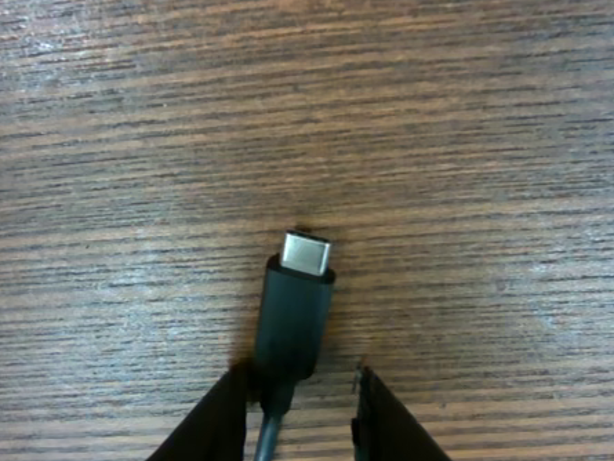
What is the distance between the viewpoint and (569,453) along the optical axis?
103 mm

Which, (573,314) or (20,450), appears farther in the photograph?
(20,450)

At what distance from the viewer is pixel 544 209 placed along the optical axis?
7.7 cm

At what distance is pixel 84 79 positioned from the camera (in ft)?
0.228

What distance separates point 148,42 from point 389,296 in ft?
0.197

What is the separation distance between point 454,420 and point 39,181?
97 millimetres

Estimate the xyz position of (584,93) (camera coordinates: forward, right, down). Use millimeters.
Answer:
(69, 43, -21)

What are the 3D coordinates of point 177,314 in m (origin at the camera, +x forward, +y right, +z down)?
(0.089, -0.026, 0.017)

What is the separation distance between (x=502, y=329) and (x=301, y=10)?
6.9 cm

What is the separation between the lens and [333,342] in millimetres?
91

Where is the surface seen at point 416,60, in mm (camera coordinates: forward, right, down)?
(67, 16, -26)

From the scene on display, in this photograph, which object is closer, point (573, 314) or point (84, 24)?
point (84, 24)

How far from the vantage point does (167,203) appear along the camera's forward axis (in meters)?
0.078

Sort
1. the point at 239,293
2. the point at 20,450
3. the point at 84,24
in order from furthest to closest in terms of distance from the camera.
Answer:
the point at 20,450 → the point at 239,293 → the point at 84,24

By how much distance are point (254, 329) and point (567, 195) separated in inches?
2.44

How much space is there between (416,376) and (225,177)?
57 millimetres

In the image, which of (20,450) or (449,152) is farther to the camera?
(20,450)

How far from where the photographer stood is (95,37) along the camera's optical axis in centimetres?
6.7

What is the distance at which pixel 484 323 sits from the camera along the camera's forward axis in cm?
8.8

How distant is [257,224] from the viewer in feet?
0.261

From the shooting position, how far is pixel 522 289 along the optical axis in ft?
0.276

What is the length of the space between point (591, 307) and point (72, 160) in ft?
0.323

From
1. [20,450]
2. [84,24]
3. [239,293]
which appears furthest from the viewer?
[20,450]
